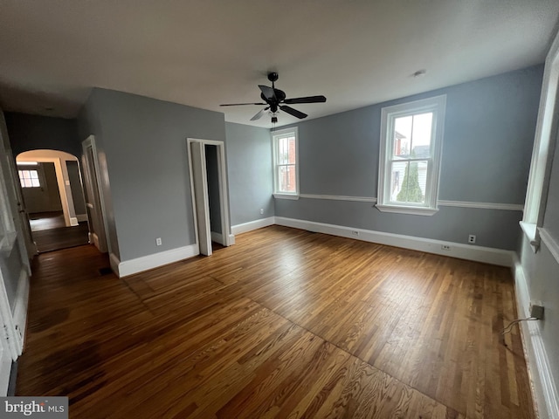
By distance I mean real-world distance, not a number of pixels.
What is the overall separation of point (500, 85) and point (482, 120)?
0.44 metres

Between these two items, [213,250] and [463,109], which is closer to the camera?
[463,109]

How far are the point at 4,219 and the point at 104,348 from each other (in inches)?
81.7

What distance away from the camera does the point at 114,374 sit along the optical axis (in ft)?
5.16

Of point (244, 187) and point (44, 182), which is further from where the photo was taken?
point (44, 182)

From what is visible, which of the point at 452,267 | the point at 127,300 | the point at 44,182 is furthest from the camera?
the point at 44,182

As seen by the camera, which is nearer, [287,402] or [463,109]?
[287,402]

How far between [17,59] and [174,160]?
176cm

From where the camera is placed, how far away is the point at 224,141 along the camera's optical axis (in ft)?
13.6

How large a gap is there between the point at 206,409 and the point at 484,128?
4.36m

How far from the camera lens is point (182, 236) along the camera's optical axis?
3736mm

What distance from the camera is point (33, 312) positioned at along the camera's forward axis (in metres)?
2.33

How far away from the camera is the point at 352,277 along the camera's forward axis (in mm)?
2939

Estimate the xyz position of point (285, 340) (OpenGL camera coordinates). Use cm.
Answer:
(5, -113, -187)

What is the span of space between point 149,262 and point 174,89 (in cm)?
257

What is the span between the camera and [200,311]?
7.55 feet

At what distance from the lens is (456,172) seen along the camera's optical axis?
3.26 m

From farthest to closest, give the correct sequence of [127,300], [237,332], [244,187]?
[244,187] > [127,300] > [237,332]

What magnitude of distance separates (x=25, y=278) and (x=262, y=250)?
3255 mm

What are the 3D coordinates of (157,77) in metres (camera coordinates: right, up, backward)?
(-1.47, 1.59, -2.59)

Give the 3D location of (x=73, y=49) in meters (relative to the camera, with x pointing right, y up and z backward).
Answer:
(-1.90, 1.48, -1.98)

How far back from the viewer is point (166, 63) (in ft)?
7.54

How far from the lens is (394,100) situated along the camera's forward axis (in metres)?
3.69
